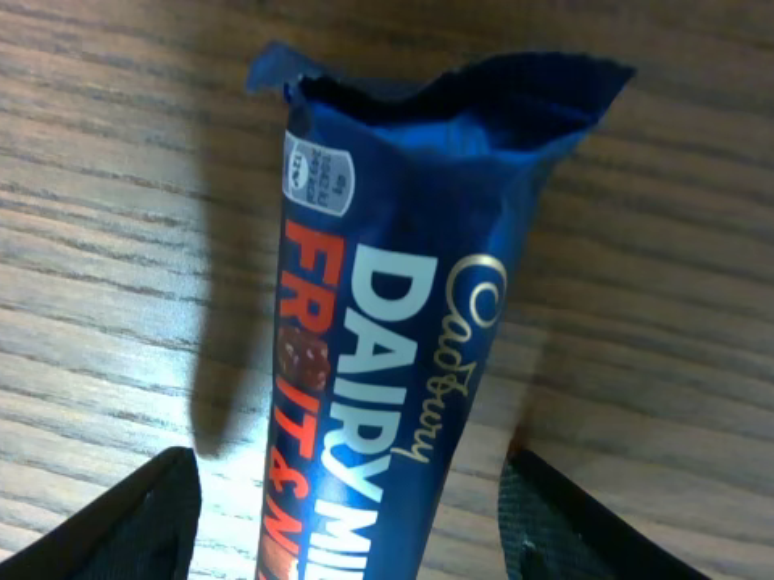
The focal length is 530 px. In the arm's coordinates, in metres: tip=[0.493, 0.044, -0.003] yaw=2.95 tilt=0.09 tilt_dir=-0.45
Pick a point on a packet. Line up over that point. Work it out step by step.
Packet: at (416, 161)
Spot straight below the gripper: (339, 476)
Gap right in the picture ≈ 0.010 m
Gap up in the picture ≈ 0.060 m
Picture right, in the arm's axes = (cos(yaw), sin(yaw)) = (cos(2.95), sin(2.95)) = (-0.982, 0.190)
Picture up, in the arm's axes = (-sin(yaw), cos(yaw)) = (-0.190, -0.982)
Move = gap right × picture right + gap up × picture up = 0.010 × (-0.982, 0.190) + 0.060 × (-0.190, -0.982) = (-0.021, -0.057) m
Target = tip + move = (0.493, 0.044) + (-0.021, -0.057) = (0.472, -0.013) m
Distance to move = √((-0.021)² + (-0.057)²) = 0.061 m
Lined up before moving (within 0.02 m)? 0.061 ≥ 0.02, so no
